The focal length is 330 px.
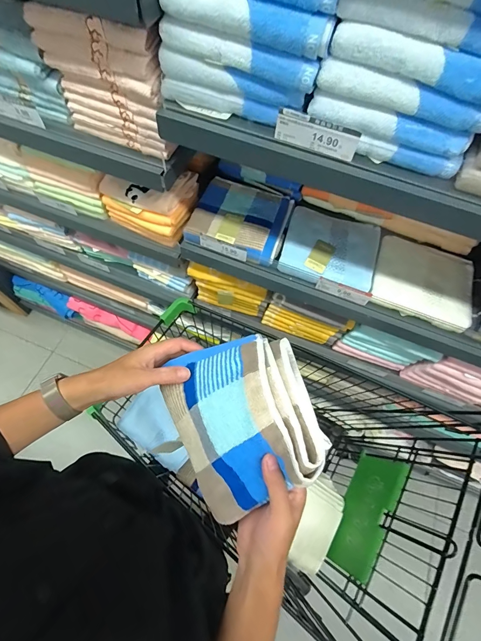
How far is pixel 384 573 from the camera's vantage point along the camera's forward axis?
0.635 metres

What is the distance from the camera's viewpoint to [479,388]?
0.730 m

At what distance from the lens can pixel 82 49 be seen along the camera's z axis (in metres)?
0.434

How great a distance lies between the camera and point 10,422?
0.375m

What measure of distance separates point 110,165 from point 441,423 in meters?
0.865

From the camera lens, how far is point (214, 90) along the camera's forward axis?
0.412 meters

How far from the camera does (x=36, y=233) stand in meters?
0.983

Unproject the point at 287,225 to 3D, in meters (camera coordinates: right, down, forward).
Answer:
(0.098, -0.200, 0.687)

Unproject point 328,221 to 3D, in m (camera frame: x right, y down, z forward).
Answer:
(0.191, -0.216, 0.707)

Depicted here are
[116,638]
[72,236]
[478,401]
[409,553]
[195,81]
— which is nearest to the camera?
[116,638]

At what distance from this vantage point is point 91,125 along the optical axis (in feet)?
1.787

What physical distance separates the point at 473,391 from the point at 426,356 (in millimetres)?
164

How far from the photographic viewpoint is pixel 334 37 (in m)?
0.327

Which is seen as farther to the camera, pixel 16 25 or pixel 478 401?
pixel 478 401

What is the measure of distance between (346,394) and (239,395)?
1.903ft

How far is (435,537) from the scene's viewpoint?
1.950 feet

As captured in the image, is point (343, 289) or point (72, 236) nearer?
point (343, 289)

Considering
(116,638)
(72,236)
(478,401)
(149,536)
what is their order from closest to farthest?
(116,638) → (149,536) → (478,401) → (72,236)

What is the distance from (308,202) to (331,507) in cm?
73.9

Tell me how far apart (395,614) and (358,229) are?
721mm

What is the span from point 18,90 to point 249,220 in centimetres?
45.5

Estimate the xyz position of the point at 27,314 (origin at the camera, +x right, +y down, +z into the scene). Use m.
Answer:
(-1.148, -0.033, 1.758)

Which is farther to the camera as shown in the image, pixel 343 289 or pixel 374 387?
pixel 374 387
